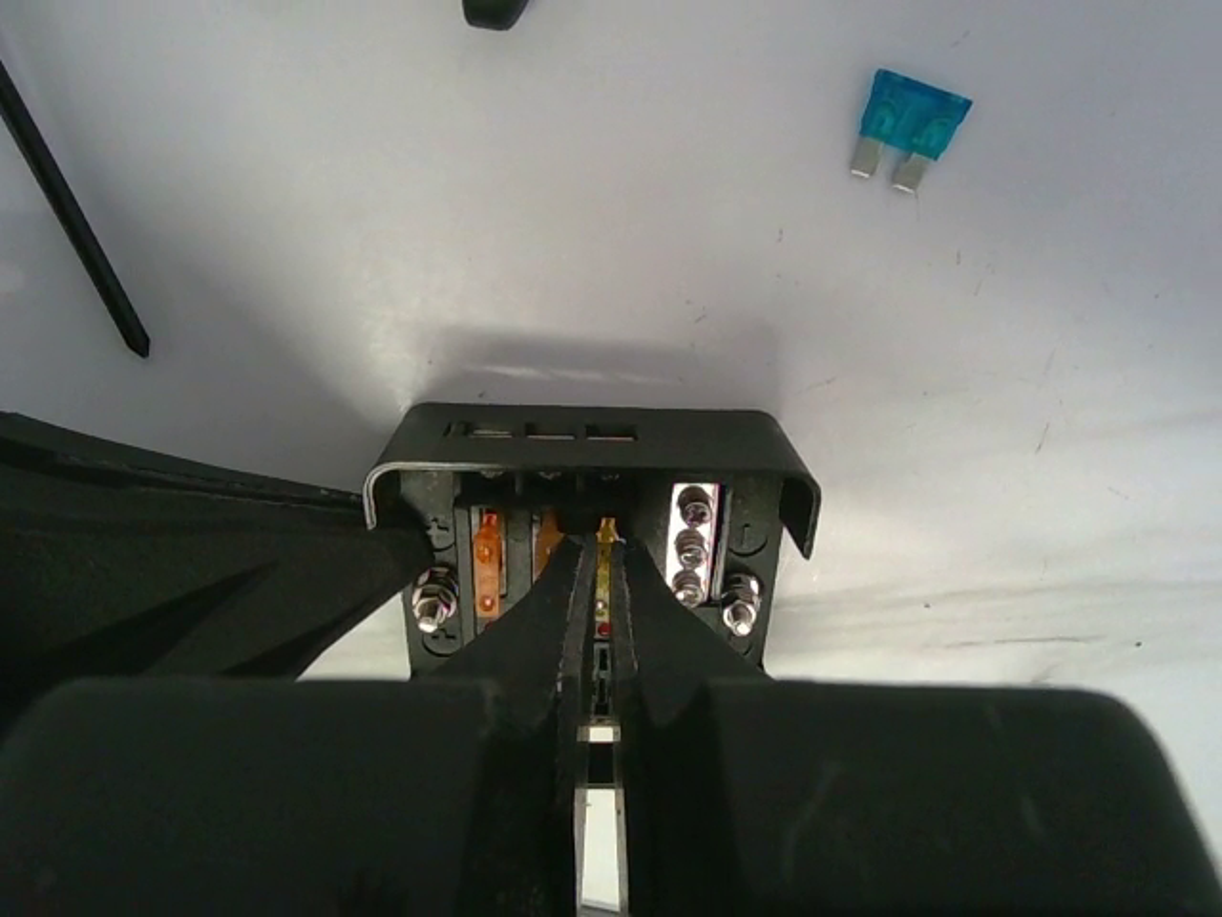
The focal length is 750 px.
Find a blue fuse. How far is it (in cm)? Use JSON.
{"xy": [909, 115], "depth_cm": 14.2}
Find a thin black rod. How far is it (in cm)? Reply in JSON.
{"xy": [117, 306], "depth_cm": 14.9}
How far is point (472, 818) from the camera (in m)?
0.034
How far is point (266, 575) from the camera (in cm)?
13.2
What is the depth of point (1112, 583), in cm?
19.9
